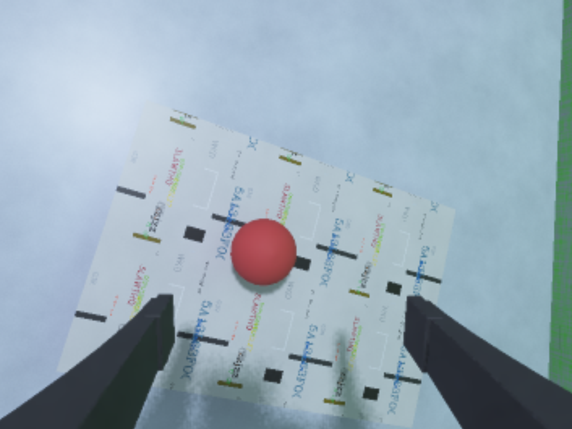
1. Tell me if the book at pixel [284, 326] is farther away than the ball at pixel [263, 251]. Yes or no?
Yes.
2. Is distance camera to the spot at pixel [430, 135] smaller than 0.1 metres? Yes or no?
No.
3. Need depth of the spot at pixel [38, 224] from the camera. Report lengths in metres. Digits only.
0.207
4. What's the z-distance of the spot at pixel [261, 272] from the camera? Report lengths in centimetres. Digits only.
20.2
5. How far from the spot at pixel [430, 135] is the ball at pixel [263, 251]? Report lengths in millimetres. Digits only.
187
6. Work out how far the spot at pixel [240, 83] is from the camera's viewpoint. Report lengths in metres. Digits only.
0.250
